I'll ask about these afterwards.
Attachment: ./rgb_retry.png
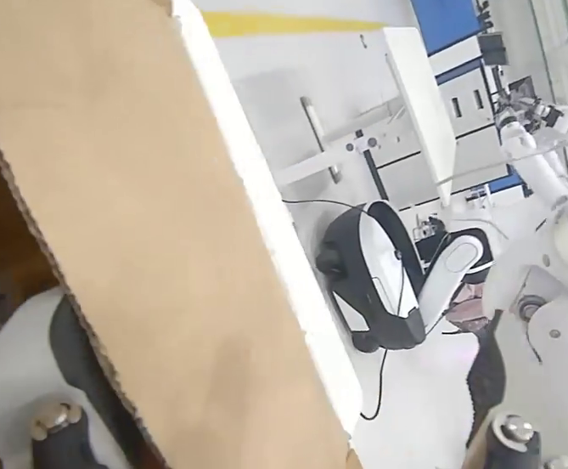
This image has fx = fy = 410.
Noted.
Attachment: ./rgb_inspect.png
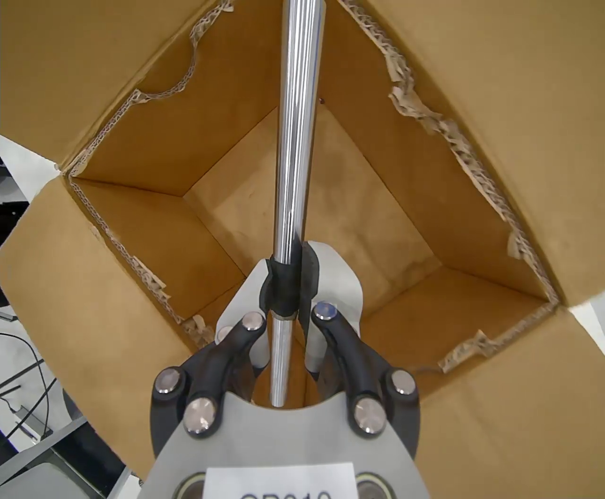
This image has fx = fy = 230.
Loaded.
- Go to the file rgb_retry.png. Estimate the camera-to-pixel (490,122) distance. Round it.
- 9 ft
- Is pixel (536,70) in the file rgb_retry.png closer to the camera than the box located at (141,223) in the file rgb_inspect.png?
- nope
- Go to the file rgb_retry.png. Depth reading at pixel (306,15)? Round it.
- 9 ft
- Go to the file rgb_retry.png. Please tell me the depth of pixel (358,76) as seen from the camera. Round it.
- 11 ft
